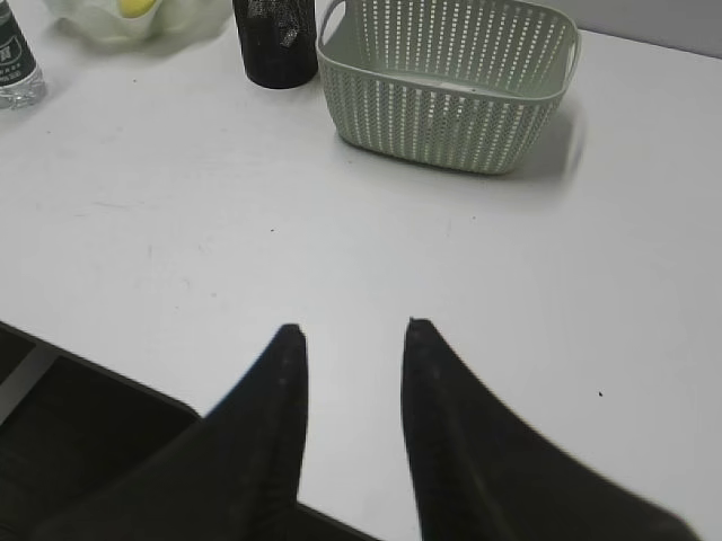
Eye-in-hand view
Query: find the forward offset of the basket located at (446, 113) from the fingertips along the tool axis
Use millimeters.
Result: 330 millimeters in the pointing direction.
Query: Operator question: is the basket located at (446, 113) on the right of the gripper?
Result: yes
